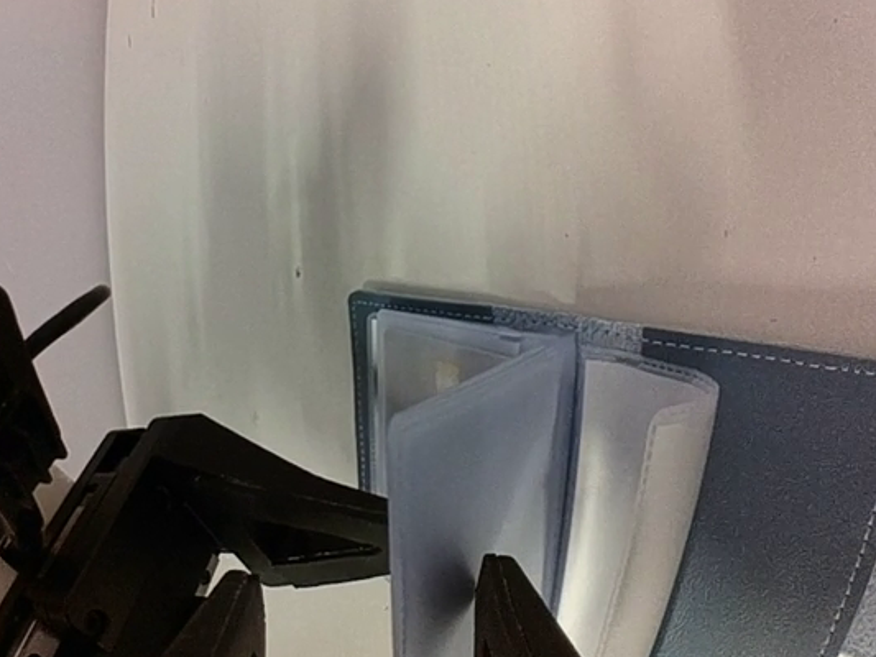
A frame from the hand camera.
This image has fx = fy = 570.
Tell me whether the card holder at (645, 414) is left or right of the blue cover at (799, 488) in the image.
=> left
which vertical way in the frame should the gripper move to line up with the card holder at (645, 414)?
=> up
